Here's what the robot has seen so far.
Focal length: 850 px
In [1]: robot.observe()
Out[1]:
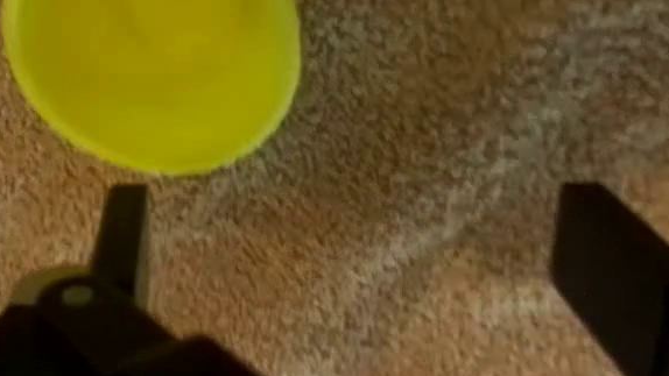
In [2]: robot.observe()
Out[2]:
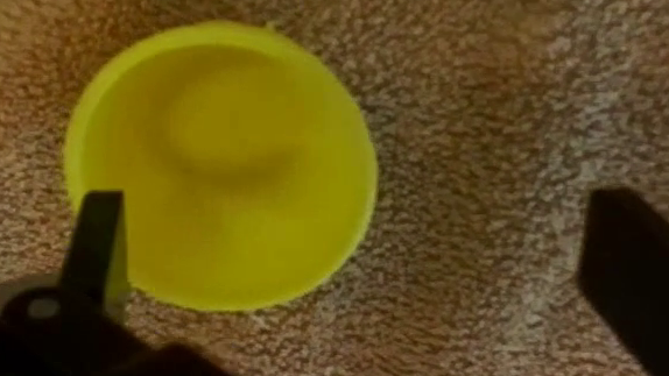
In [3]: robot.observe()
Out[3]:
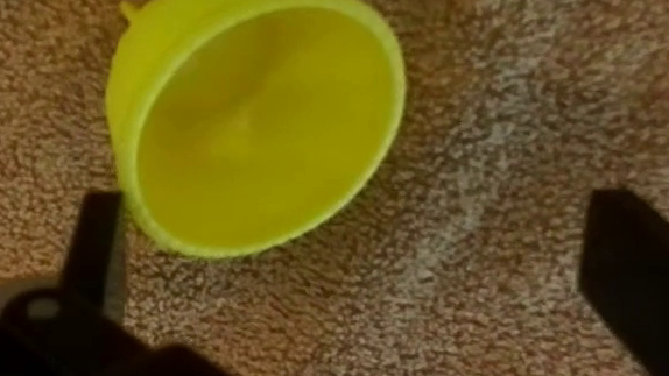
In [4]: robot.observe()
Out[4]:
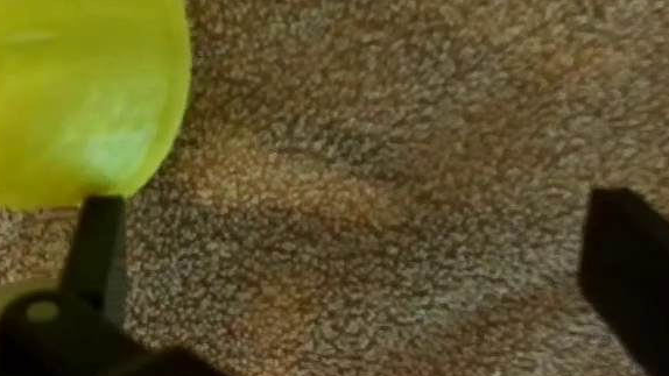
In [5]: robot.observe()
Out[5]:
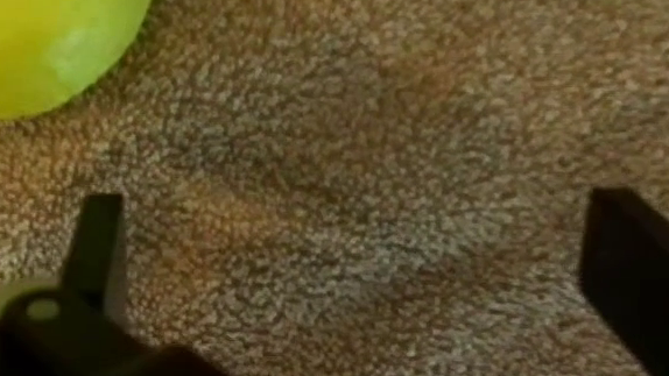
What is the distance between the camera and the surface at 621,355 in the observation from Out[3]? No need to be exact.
approx. 24 centimetres
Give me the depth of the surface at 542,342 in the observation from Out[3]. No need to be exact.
approx. 24 centimetres
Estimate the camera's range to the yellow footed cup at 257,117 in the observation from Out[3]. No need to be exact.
approx. 19 centimetres
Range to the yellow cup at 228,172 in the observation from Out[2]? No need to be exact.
approx. 19 centimetres
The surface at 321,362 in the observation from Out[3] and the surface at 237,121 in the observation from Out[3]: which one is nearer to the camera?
the surface at 237,121 in the observation from Out[3]
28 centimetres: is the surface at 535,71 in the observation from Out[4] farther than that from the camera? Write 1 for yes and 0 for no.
0
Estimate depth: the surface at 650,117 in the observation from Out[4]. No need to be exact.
approx. 21 centimetres
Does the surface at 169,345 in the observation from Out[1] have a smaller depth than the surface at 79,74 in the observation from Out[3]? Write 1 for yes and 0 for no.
1
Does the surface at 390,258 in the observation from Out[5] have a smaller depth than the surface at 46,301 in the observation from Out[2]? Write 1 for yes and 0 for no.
0
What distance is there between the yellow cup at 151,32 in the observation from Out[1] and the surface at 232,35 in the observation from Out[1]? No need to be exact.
approx. 2 centimetres
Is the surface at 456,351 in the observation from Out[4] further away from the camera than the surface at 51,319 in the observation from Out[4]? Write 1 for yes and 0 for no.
1
